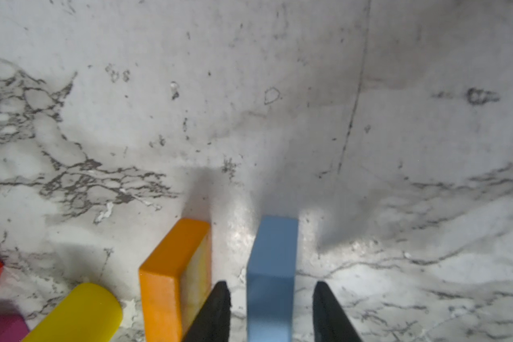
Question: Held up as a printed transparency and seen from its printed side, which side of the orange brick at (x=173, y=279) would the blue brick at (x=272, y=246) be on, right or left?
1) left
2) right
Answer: 2) right

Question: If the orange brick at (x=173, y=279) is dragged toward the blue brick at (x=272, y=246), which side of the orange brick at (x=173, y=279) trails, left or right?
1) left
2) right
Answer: 1) left

